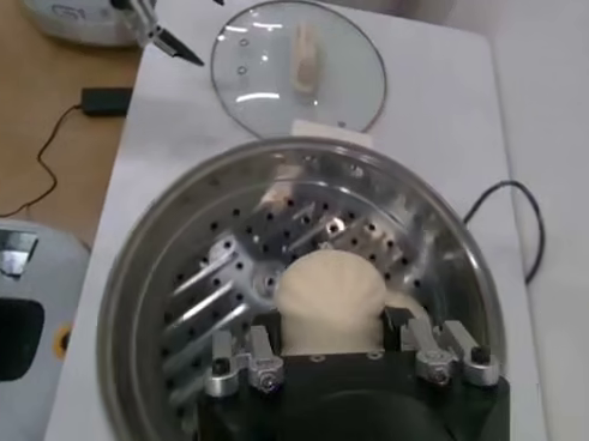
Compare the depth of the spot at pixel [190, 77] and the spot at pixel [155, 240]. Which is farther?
the spot at pixel [190, 77]
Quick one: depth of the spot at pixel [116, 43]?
152.8 cm
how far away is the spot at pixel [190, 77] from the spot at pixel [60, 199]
89.3 cm
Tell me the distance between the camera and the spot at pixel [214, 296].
34.9 cm
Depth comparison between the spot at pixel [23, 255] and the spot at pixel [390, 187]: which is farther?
the spot at pixel [23, 255]
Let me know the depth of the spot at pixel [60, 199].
127.3 cm
